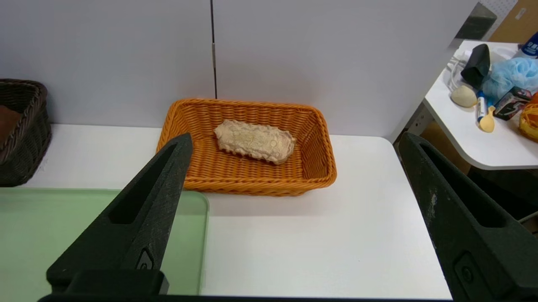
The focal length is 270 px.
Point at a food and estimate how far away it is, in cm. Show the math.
Position in the image: (260, 141)
Edge pixels: (214, 130), (293, 150)
Apparent size = √((293 − 214)² + (150 − 130)²) = 81 px
Actual size ≈ 15.8 cm
Depth = focal length × actual size / apparent size = 270 × 15.8 / 81 = 52.7 cm
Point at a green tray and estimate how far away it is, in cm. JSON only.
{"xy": [47, 215], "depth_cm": 43.9}
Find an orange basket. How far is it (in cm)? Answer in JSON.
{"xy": [187, 118], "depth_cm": 53.7}
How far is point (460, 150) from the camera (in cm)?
65.9
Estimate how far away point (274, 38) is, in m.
0.45
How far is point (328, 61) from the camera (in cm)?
48.6
